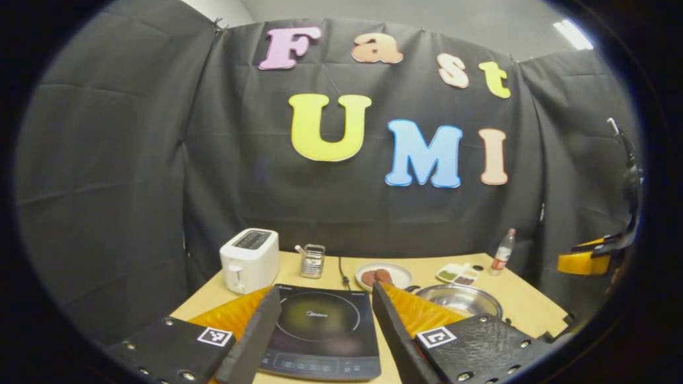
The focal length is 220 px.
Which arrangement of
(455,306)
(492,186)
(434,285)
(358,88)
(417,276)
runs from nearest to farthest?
(455,306) → (434,285) → (417,276) → (358,88) → (492,186)

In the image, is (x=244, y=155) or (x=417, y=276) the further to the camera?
(x=244, y=155)

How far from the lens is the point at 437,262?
0.87 m

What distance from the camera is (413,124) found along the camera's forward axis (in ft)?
2.92

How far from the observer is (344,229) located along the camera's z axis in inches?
37.13

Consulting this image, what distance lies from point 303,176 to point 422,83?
0.78m

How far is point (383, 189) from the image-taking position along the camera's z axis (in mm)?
927

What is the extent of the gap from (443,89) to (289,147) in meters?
0.84

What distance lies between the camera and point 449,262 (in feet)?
2.85

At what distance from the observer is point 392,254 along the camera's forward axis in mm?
970

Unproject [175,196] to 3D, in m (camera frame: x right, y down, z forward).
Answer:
(-0.763, 0.035, 0.757)

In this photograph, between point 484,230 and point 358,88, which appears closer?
point 358,88

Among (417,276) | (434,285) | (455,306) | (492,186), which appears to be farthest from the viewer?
(492,186)

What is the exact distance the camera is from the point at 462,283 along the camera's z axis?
0.65m

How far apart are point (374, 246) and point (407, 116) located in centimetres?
70.4

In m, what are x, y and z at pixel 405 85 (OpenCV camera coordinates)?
(0.313, -0.571, 0.862)

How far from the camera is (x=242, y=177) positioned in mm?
885

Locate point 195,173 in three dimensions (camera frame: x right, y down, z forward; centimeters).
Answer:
(-72.3, -10.0, 86.4)

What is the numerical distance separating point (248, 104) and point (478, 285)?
4.413 feet

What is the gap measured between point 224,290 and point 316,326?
0.35m

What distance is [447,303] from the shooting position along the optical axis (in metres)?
0.53

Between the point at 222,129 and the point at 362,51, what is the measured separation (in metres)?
0.81

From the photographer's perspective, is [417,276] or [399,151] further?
[399,151]
